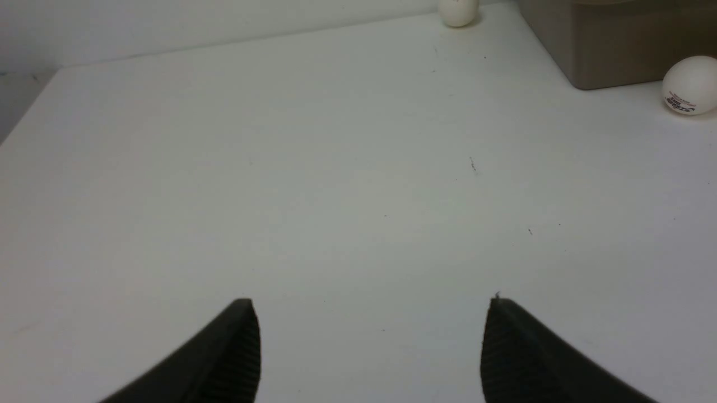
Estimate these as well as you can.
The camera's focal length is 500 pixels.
Which is further into the scene, the spot at <119, 25> or the spot at <656, 48>? Return JSON.
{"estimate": "spot at <119, 25>"}
How far is the spot at <90, 225> from me, looking through this camera (cm)? Return JSON.
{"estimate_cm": 36.0}
what depth is the spot at <198, 160> at
In cm, please. Return JSON.
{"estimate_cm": 40.2}
Determine whether the spot at <186, 225> is located at a distance greater than 20 centimetres from the camera. Return JSON.
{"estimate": true}
Measure the spot at <186, 225> to the spot at <51, 211>, straight line. In cm, please. Return JSON.
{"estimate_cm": 11.2}
How far away does the spot at <51, 211> sit from the point where this was shot (cm)? Return JSON.
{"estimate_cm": 37.6}
Tell me the distance from the camera to the spot at <577, 111>. In cm, please. Return JSON.
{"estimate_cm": 39.5}
How distant is the spot at <577, 111> from the spot at <119, 25> (cm)? Return JSON.
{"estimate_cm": 45.3}
